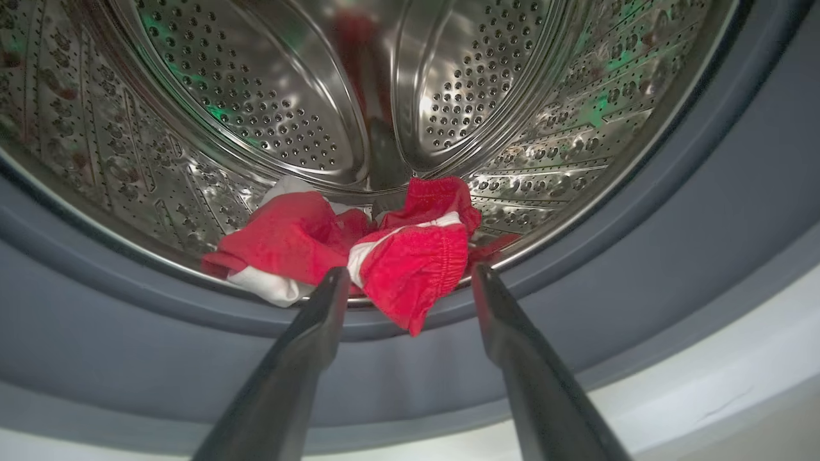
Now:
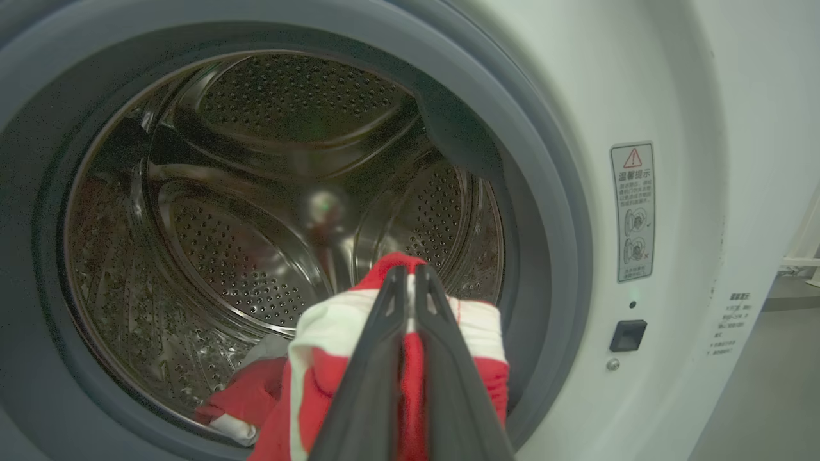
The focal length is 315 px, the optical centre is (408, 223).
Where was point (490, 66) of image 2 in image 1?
out of view
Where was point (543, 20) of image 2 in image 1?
out of view
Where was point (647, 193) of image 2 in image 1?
out of view
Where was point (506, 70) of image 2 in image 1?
out of view
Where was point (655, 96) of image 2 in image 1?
out of view
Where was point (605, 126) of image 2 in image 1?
out of view
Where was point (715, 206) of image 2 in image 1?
out of view
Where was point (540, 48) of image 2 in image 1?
out of view
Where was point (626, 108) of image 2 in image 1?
out of view
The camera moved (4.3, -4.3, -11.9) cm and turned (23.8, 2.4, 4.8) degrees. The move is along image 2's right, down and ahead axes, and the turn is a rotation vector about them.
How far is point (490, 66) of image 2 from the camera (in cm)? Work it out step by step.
In image 1: out of view, so can't triangulate
Estimated depth ~ 11.6 cm
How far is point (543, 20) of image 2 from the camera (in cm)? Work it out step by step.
In image 1: out of view, so can't triangulate
Estimated depth ~ 11.5 cm
